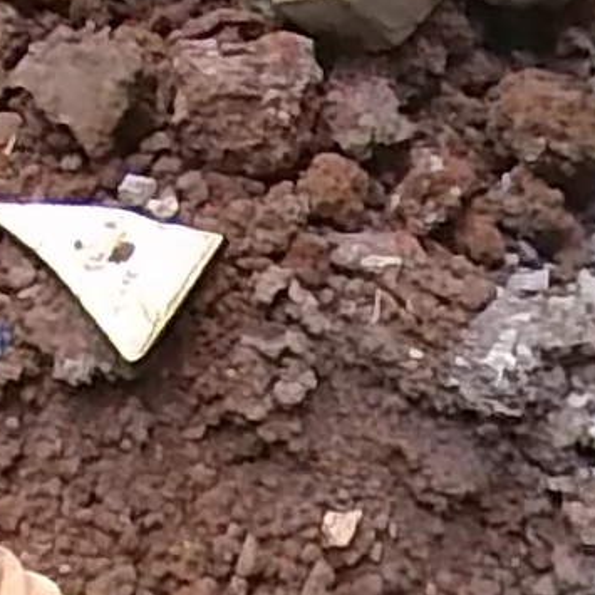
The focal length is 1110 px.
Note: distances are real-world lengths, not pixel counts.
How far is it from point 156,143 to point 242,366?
0.15m

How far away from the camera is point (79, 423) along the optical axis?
0.60 m

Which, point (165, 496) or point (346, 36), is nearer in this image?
point (165, 496)

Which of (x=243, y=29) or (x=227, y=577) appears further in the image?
(x=243, y=29)

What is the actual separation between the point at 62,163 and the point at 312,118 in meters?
0.15

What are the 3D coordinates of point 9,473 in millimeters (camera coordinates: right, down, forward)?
(-156, 94, 604)

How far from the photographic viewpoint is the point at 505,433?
0.60m

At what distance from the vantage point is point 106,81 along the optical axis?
613mm

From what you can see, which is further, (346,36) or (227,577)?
(346,36)

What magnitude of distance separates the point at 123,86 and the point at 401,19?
17.4cm

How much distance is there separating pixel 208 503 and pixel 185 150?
0.20m

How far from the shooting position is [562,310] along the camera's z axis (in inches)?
23.32

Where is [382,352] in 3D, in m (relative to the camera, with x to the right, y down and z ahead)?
(0.046, 0.029, 0.606)

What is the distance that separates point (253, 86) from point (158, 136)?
71 millimetres

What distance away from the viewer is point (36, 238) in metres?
0.60

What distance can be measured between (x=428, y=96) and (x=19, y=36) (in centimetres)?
26.1

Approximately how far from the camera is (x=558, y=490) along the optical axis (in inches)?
23.76

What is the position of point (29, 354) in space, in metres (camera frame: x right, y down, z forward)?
(-0.143, 0.030, 0.593)

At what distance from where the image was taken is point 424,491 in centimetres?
61.9

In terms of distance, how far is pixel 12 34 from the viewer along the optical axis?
2.187 feet

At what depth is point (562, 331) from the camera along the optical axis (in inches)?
23.17
